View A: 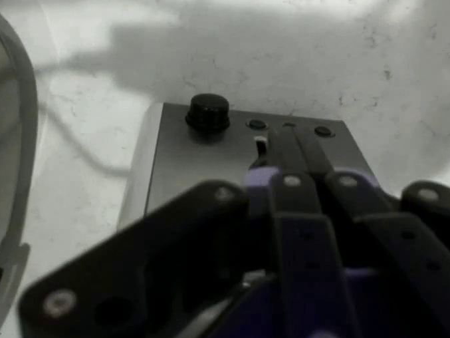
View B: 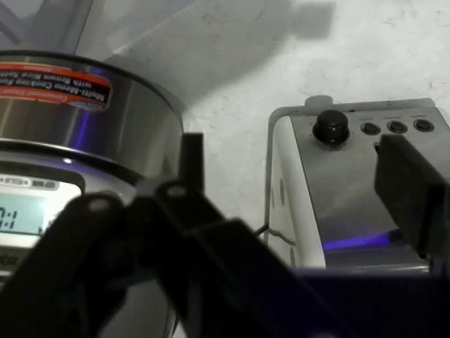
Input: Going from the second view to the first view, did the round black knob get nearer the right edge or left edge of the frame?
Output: Left edge.
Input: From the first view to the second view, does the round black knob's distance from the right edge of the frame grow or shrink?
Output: Shrink.
